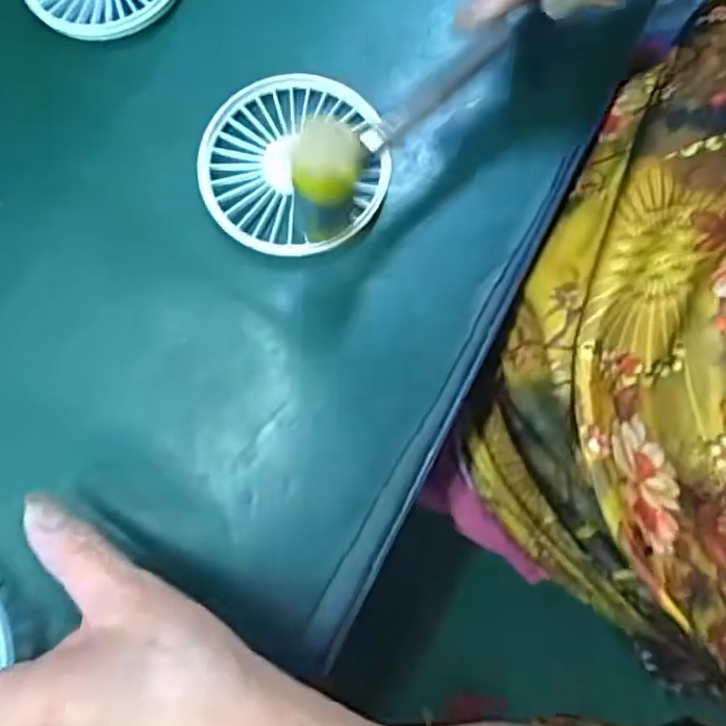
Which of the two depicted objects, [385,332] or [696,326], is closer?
[696,326]

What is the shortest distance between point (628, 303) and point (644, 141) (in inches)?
2.79

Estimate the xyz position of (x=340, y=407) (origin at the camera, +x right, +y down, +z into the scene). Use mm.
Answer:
(-12, 16, 314)

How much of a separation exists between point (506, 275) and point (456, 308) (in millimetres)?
29

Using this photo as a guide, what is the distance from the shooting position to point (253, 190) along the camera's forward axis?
311mm

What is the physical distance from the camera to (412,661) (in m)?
1.07

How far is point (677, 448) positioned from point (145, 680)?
188mm

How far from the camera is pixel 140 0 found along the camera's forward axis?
0.32 metres

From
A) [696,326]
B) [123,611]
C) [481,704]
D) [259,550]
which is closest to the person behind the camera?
[696,326]

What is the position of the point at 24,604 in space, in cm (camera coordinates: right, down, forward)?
(-14.8, 9.9, 31.5)

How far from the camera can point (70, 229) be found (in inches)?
12.43

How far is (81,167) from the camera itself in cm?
31.9

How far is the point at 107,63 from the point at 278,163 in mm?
110

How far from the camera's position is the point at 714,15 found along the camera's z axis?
25.7 centimetres

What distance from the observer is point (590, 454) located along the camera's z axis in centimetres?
27.3

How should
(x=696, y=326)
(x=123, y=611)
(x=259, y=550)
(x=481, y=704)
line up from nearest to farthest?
1. (x=696, y=326)
2. (x=123, y=611)
3. (x=259, y=550)
4. (x=481, y=704)

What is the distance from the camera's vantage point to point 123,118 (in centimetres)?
32.1

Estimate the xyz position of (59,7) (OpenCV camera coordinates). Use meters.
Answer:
(-0.157, -0.182, 0.310)

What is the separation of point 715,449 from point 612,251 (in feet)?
0.27

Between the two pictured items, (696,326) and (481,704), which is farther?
(481,704)

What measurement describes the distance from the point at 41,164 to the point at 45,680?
219mm

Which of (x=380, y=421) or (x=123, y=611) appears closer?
(x=123, y=611)

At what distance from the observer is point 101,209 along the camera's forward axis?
1.038 ft
